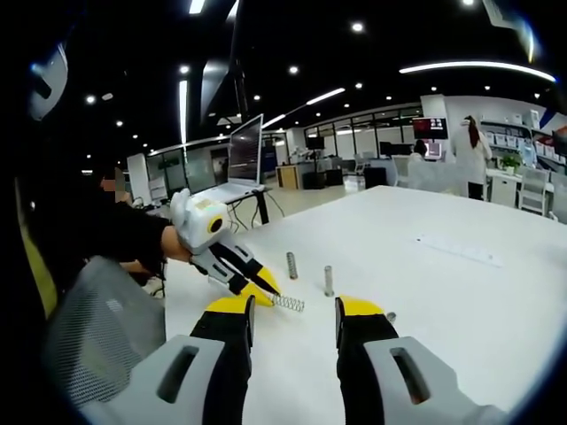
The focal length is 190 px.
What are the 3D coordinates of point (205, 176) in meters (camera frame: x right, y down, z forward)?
(-2.699, -1.271, 5.430)

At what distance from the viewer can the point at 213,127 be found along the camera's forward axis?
16.620ft

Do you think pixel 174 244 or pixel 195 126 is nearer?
pixel 174 244

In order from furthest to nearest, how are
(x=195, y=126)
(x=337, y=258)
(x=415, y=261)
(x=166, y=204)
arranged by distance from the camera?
1. (x=195, y=126)
2. (x=166, y=204)
3. (x=337, y=258)
4. (x=415, y=261)

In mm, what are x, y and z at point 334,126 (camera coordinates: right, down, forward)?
(1421, -2976, 5552)

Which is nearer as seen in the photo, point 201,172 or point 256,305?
point 256,305

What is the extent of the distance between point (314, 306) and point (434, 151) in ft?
10.875

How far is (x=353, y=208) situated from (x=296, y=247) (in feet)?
1.180

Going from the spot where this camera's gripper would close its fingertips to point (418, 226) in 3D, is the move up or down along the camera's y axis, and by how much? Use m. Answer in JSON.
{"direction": "up", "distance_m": 0.032}

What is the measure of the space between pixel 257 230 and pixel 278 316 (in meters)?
0.418

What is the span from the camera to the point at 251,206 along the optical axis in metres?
4.006

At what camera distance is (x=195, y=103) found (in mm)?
3288

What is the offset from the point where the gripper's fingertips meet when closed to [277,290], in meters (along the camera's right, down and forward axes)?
(-0.024, 0.046, 0.133)

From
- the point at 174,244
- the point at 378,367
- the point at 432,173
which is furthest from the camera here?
the point at 432,173

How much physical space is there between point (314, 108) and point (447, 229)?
19.738 ft

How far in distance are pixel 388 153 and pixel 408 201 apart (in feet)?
15.141

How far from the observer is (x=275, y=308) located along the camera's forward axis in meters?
0.290

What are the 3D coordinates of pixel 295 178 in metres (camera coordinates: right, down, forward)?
(0.121, -1.077, 5.205)

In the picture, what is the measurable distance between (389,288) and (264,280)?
217mm

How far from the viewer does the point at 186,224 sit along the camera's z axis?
0.217 metres

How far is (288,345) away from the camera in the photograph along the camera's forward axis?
0.213 m

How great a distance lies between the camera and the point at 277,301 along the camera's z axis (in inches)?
11.49

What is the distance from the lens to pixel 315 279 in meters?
0.352

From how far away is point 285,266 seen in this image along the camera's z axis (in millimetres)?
415

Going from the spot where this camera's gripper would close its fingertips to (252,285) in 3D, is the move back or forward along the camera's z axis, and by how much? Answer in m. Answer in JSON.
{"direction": "forward", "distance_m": 0.120}

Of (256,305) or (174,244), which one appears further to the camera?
(256,305)

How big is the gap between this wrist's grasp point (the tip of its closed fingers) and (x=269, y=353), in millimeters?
147
